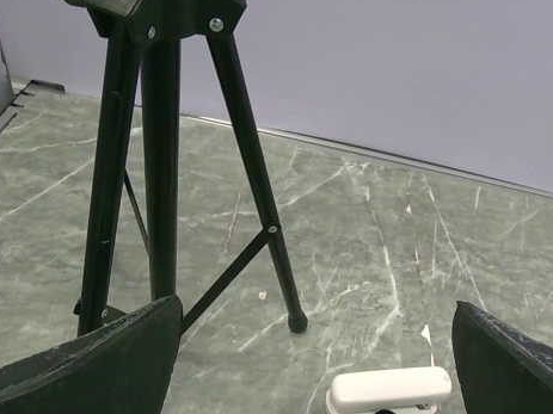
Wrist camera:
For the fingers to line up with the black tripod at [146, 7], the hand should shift 0.07 m left.
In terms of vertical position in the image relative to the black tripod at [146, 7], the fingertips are further down.
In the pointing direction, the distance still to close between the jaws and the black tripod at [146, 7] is 0.11 m.
